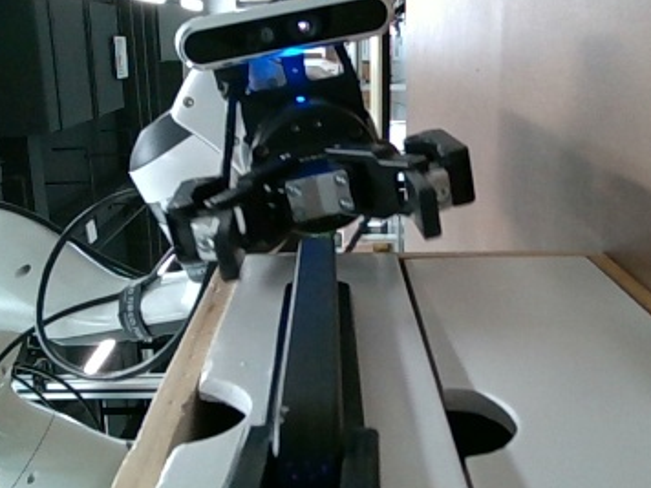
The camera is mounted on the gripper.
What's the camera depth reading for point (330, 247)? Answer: around 25.3 centimeters
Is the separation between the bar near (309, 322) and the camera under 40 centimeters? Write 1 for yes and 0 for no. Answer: 1
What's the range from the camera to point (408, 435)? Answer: around 20.0 centimeters
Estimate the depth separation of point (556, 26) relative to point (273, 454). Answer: around 31.3 centimeters
